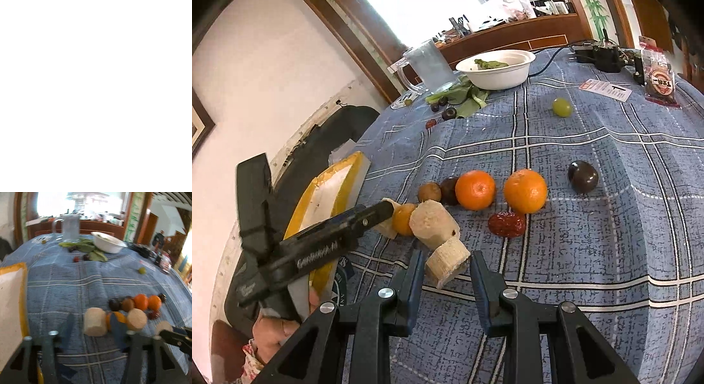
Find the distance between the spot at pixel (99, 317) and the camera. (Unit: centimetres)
About 11.5 centimetres.
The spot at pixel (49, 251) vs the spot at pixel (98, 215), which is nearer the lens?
The spot at pixel (49, 251).
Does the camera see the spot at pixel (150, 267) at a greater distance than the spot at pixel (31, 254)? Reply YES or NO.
YES.
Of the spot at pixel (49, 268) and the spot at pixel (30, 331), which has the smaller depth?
The spot at pixel (30, 331).
